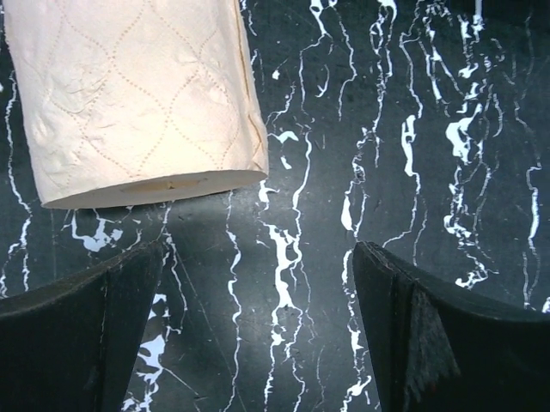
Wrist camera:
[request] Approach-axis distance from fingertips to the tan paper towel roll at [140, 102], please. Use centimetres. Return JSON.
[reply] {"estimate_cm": 3.2}
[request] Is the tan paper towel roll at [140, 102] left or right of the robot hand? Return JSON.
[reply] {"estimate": "left"}
